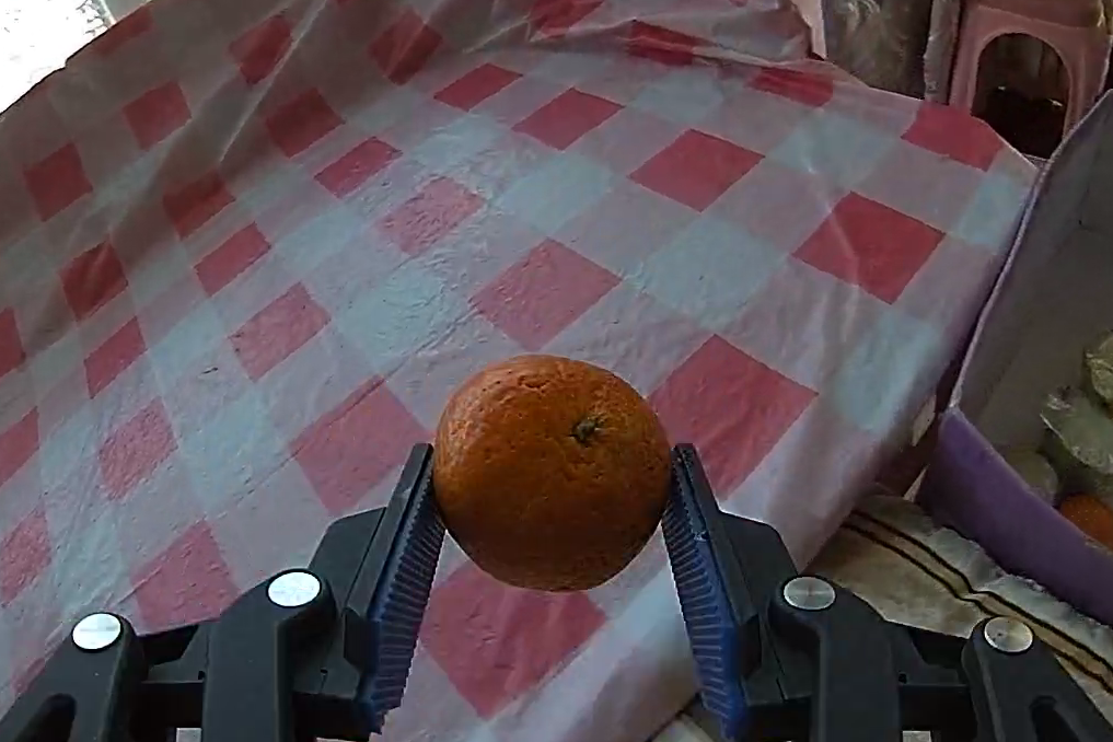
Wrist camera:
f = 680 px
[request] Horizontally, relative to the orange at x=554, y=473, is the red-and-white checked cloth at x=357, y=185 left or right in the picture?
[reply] left
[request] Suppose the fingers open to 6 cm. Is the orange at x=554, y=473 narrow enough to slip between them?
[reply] yes
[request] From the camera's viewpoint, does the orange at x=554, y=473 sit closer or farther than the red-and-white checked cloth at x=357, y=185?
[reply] closer
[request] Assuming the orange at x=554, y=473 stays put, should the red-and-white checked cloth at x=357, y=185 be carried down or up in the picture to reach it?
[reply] down
